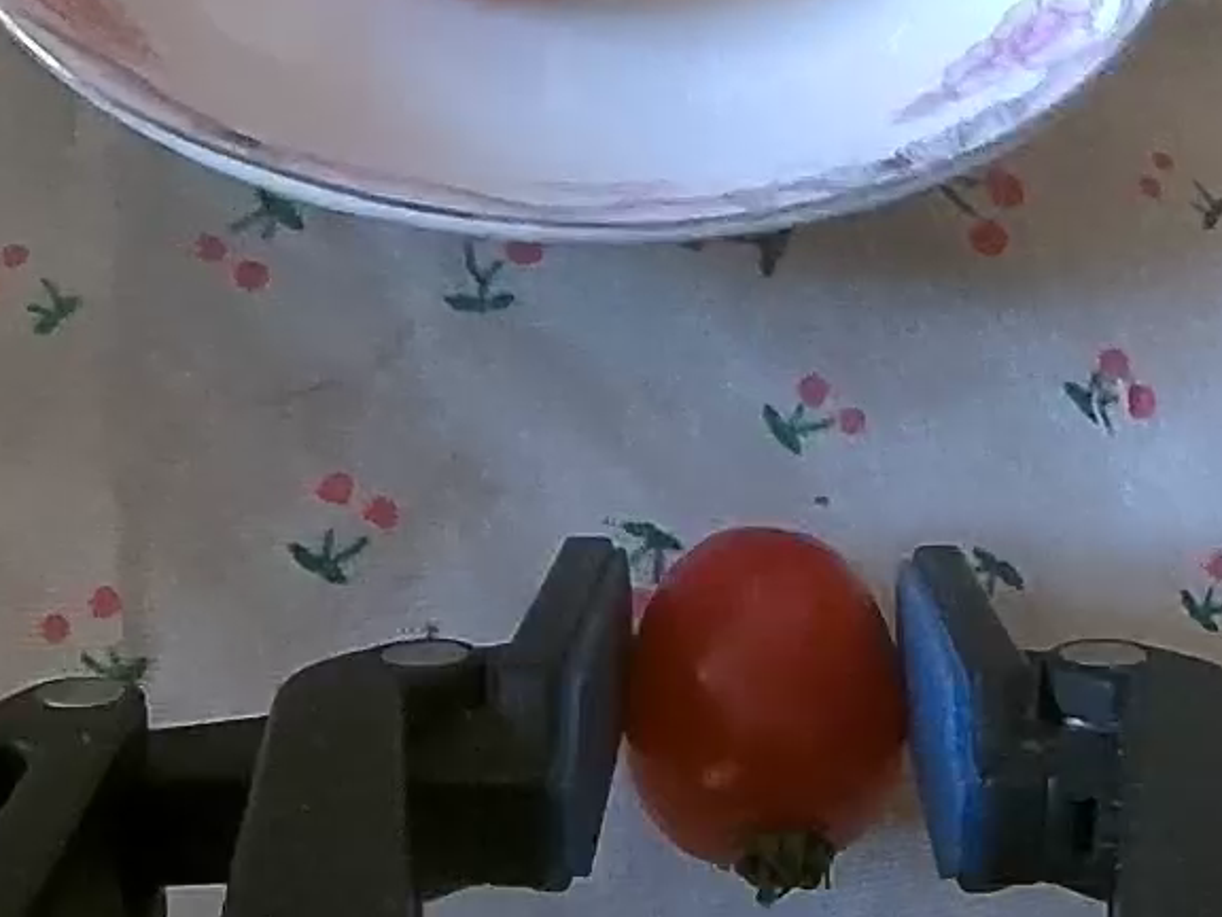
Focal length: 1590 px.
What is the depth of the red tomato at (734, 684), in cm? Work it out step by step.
Physical size ≈ 2.7 cm
Opposite edges: (639, 622), (889, 787)
Apparent size = sqrt((889 - 639)^2 + (787 - 622)^2) = 300 px
Distance = focal length * physical size / apparent size = 1590 * 2.7 / 300 = 14.3 cm
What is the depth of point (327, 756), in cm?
8.9
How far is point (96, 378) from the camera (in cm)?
17.7
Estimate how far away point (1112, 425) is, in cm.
20.6
